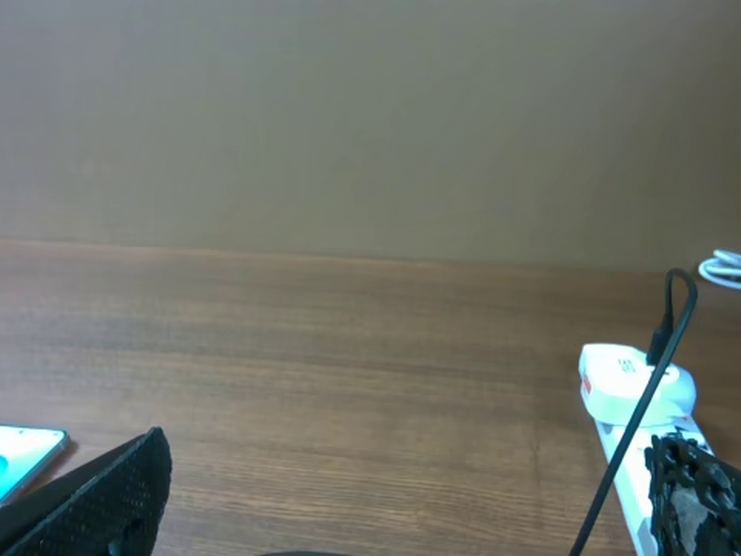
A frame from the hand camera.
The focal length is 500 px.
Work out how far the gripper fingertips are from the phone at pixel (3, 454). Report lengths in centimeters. 36.0 cm
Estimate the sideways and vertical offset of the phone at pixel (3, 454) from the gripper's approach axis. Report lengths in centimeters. left 26.7 cm, down 16.9 cm
